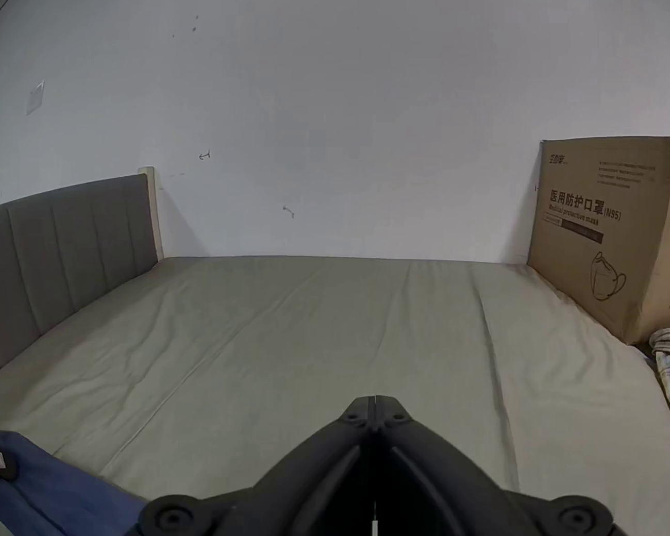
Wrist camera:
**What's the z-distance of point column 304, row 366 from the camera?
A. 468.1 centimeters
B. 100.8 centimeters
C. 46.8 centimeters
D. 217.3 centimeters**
C. 46.8 centimeters

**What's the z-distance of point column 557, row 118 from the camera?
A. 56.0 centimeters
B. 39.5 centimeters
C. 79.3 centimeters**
C. 79.3 centimeters

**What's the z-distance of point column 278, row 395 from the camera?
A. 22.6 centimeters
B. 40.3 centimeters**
B. 40.3 centimeters

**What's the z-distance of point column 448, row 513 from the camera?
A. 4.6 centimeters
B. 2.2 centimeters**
A. 4.6 centimeters

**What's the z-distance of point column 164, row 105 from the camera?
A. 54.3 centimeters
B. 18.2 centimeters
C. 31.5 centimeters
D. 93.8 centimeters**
D. 93.8 centimeters

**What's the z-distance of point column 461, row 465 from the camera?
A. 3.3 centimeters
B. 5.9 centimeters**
B. 5.9 centimeters

